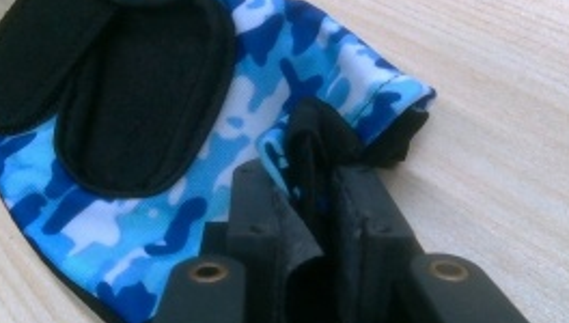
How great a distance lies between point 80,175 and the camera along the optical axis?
10.2 cm

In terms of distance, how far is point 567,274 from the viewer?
0.101 meters

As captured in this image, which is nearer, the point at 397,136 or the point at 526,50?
the point at 397,136

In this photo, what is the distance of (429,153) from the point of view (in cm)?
11.9

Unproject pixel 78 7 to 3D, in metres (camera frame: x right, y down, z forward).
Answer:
(-0.052, -0.039, 0.115)

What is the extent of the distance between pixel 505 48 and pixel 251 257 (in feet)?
0.320

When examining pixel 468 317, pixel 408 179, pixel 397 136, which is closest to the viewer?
pixel 468 317

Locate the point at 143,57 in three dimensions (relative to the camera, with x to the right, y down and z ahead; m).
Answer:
(-0.034, -0.025, 0.111)

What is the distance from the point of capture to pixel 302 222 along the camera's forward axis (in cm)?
8.5

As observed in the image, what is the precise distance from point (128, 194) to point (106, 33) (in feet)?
0.142

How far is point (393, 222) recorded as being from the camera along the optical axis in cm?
7.3

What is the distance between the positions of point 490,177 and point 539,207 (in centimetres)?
1.2

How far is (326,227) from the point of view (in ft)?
0.289

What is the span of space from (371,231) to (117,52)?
78 millimetres

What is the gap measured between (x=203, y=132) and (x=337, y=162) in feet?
0.101

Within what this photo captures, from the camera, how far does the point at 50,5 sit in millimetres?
117

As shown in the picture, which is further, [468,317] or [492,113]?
[492,113]

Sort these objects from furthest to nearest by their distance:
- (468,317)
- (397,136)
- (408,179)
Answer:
(408,179) → (397,136) → (468,317)

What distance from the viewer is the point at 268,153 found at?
95mm

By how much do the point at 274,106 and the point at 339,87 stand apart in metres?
0.014

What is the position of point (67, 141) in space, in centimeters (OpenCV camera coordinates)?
(-5.0, -0.5, 10.6)

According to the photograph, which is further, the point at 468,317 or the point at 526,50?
the point at 526,50

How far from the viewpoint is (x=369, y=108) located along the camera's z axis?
0.305 ft
